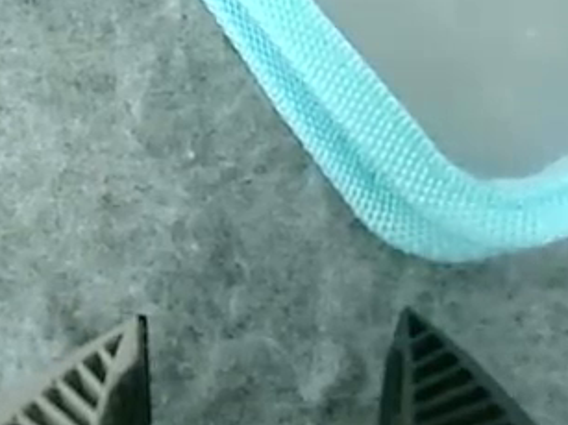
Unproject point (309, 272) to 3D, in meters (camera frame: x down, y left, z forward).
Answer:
(0.010, -0.004, 0.142)

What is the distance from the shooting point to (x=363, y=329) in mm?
140

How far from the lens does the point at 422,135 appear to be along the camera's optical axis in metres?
0.145

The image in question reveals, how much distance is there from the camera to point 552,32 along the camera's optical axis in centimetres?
14.9

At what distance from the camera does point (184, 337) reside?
141mm

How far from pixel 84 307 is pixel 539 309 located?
77mm

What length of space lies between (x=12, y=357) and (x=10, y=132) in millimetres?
41

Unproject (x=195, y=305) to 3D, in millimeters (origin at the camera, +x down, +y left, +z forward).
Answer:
(16, 15, 142)

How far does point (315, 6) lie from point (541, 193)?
5.1 centimetres

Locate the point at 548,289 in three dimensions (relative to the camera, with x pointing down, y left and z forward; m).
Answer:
(0.013, -0.044, 0.140)

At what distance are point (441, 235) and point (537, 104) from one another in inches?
1.13

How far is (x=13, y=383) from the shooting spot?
14.0 cm

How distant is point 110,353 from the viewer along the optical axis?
121mm

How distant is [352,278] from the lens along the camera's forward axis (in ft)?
0.465

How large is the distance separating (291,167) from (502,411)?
6.1 centimetres

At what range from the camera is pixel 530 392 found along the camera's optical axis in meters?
0.137

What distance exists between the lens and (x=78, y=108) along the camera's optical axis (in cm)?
15.0
